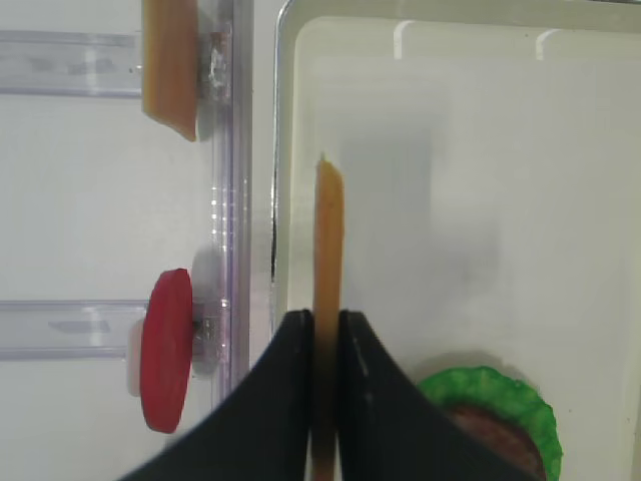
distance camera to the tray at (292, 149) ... 0.286 meters
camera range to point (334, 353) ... 0.101 meters
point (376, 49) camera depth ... 0.287 meters
